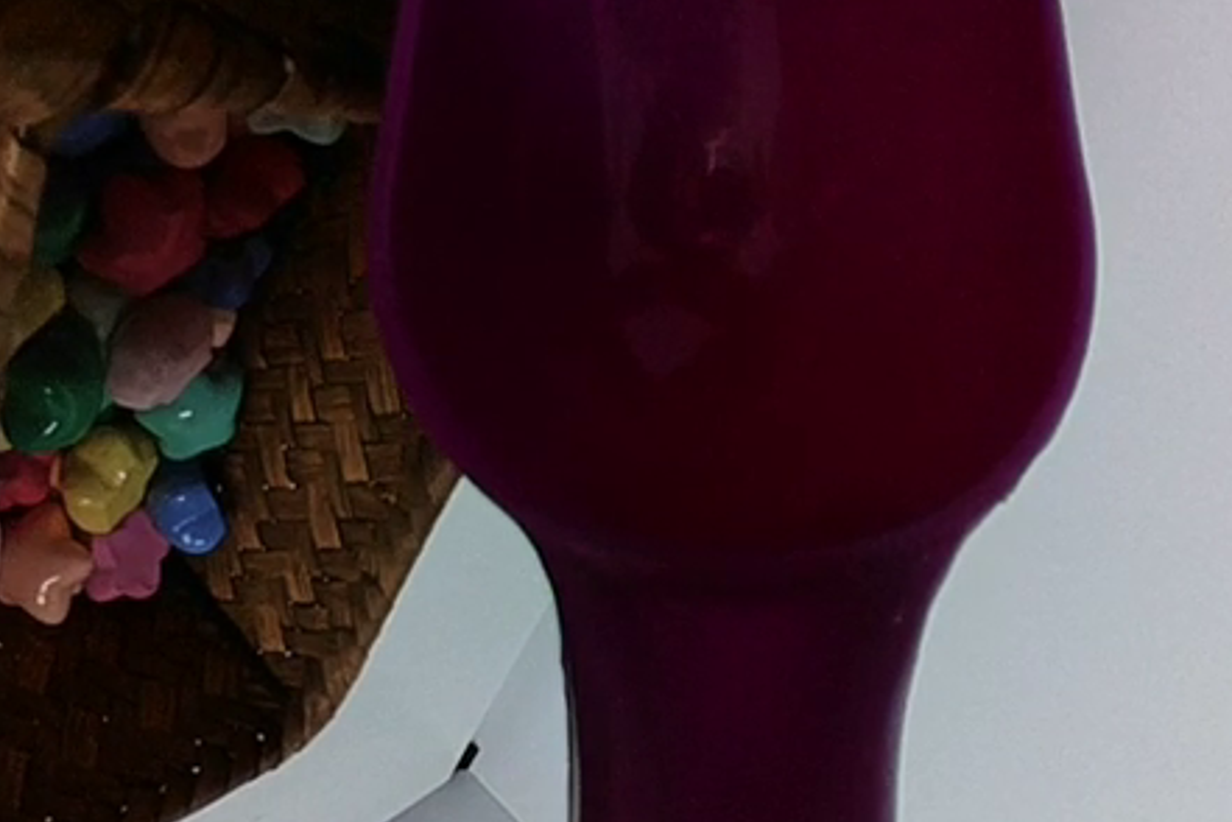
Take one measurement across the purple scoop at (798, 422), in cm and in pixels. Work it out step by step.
Actual span ≈ 4.7 cm
Edge pixels: (426, 422), (1054, 422)
Span in pixels = 1054 − 426 = 628 px
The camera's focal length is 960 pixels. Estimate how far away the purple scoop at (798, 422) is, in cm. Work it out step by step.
Depth = focal length × actual span ÷ span in pixels = 960 × 4.7 ÷ 628 = 7.2 cm
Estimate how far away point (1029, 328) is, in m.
0.072
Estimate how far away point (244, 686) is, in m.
0.177
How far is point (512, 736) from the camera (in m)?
0.647
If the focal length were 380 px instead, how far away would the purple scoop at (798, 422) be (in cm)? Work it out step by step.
Depth = focal length × actual span ÷ span in pixels = 380 × 4.7 ÷ 628 = 2.8 cm
